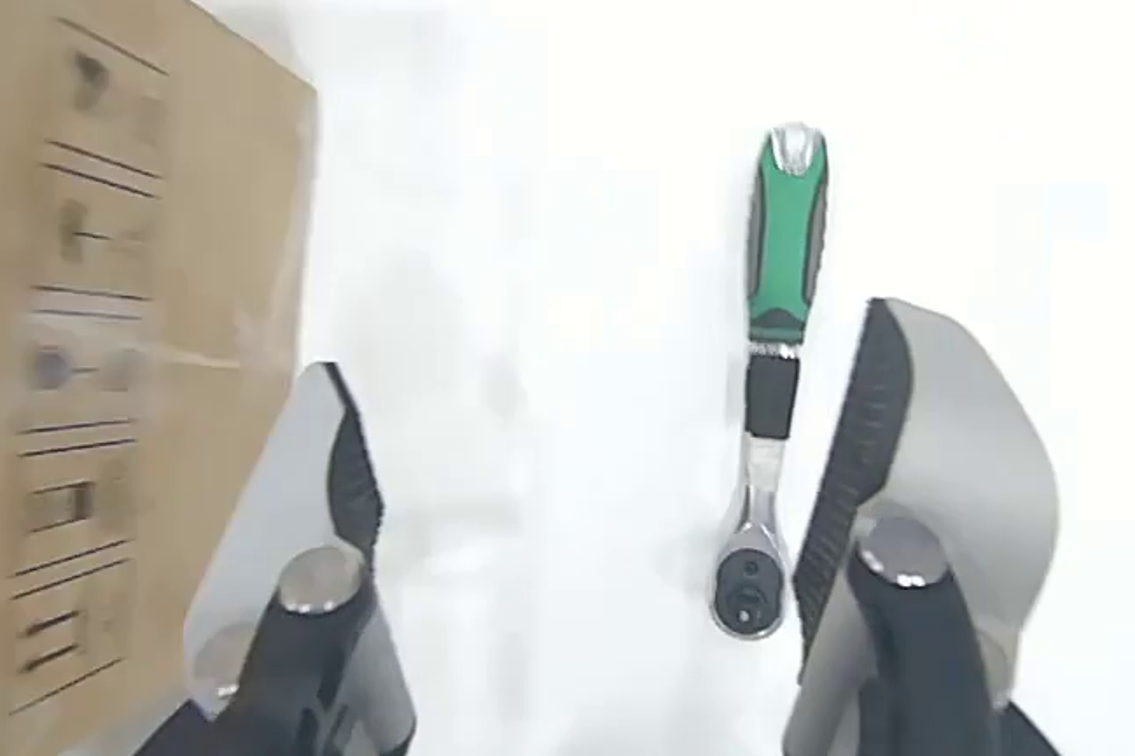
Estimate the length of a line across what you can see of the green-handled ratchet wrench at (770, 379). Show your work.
Actual size ≈ 19.8 cm
Opposite edges: (742, 638), (798, 124)
Apparent size = √((798 − 742)² + (638 − 124)²) = 517 px
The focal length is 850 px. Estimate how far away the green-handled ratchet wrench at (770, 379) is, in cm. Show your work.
Depth = focal length × actual size ÷ apparent size = 850 × 19.8 ÷ 517 = 32.6 cm
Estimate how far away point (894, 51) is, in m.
0.344
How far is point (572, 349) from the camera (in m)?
0.357
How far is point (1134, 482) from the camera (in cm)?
34.0
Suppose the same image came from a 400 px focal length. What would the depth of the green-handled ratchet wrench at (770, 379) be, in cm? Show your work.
Depth = focal length × actual size ÷ apparent size = 400 × 19.8 ÷ 517 = 15.3 cm
